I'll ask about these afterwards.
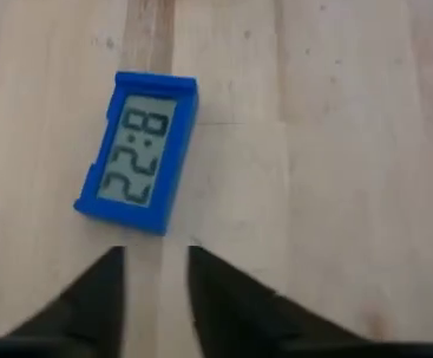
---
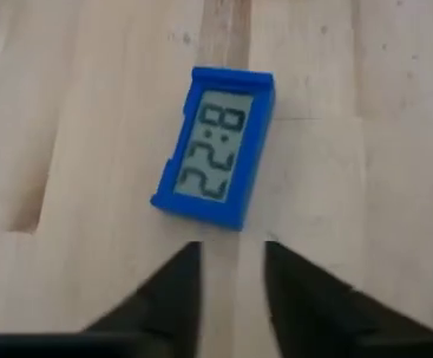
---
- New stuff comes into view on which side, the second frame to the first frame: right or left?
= right
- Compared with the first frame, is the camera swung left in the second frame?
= yes
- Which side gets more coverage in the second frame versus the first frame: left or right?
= left
